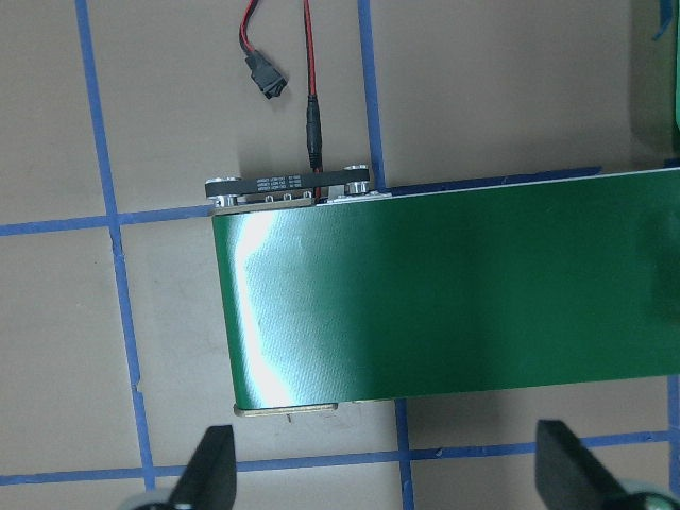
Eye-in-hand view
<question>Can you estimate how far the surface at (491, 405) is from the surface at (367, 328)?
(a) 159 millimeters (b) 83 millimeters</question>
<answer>a</answer>
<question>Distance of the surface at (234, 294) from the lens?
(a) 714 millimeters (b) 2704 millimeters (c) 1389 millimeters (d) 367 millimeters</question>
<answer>d</answer>
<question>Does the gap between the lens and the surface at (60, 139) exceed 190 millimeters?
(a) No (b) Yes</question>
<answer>b</answer>
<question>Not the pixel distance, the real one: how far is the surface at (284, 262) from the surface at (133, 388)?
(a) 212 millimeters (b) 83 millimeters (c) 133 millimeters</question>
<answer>a</answer>
